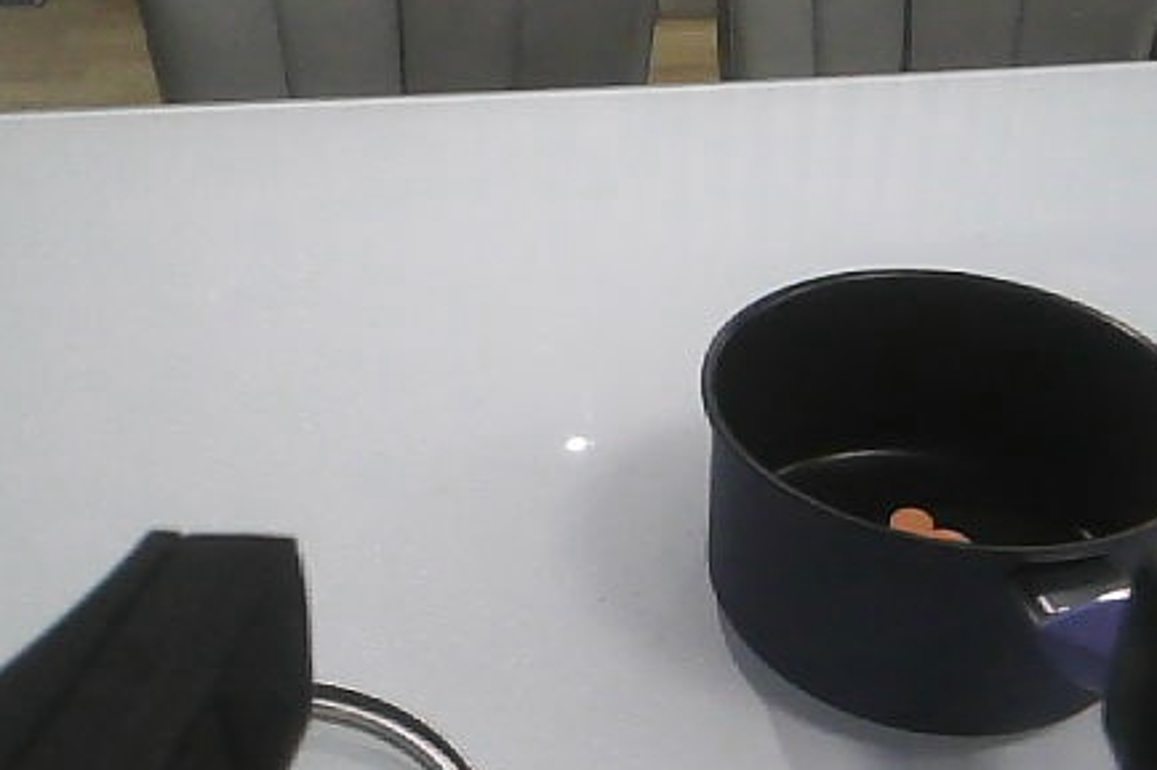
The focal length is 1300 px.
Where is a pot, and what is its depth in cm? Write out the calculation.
Location: (990, 406)
Endpoints: (818, 697), (1024, 285)
Apparent size = √((1024 - 818)² + (697 - 285)²) = 461 px
Real size ≈ 16.9 cm
Distance from the camera = focal length × real size / apparent size = 1300 × 16.9 / 461 = 47.7 cm
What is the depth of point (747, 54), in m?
1.27
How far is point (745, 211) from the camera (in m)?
0.76
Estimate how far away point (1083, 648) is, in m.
0.35
